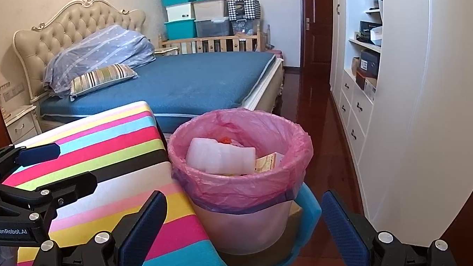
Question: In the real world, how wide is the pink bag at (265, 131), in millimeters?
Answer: roughly 205 mm

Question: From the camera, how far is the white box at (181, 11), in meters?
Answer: roughly 3.050 m

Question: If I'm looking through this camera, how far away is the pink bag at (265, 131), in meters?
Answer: roughly 0.457 m

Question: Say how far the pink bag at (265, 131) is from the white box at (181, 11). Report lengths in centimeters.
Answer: roughly 348.7 cm

